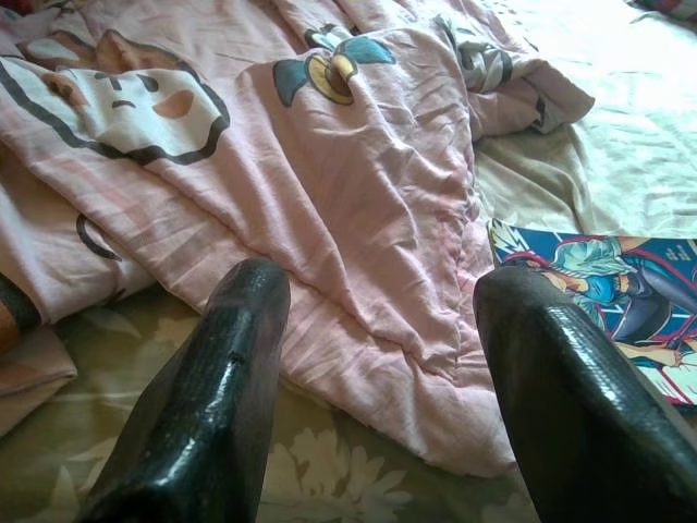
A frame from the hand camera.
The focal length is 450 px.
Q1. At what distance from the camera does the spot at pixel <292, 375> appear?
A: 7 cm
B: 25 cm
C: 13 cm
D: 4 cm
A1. B

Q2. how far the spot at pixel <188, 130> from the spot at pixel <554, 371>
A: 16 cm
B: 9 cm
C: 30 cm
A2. C

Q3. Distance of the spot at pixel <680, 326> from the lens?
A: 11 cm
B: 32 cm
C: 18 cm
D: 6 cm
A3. B

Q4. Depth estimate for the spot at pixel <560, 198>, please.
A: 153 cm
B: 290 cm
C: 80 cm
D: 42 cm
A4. D

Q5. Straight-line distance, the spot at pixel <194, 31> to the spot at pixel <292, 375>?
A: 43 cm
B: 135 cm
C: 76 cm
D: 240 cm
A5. A

